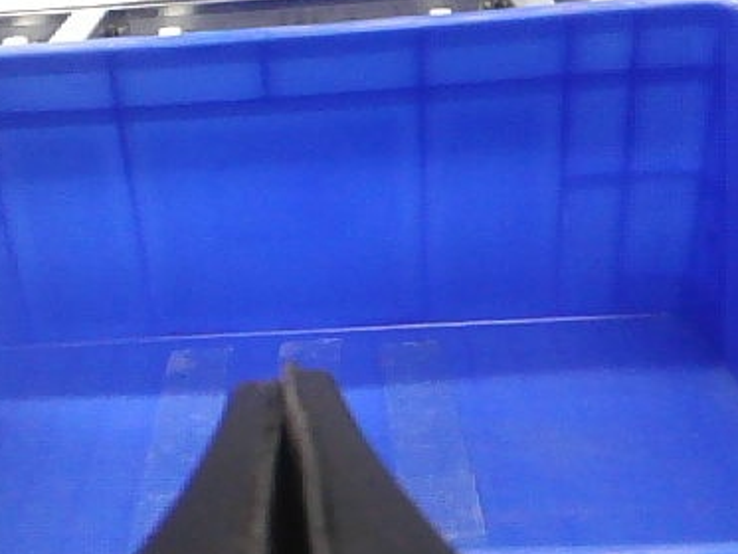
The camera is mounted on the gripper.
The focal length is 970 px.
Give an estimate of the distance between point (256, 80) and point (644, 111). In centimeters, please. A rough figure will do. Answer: 18
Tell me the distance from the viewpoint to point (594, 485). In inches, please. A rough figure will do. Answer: 16
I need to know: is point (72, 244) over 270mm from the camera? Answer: Yes
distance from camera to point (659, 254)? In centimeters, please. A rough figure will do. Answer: 49
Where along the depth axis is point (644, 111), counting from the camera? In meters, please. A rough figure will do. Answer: 0.45
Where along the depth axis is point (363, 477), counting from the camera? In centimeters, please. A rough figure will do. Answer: 9
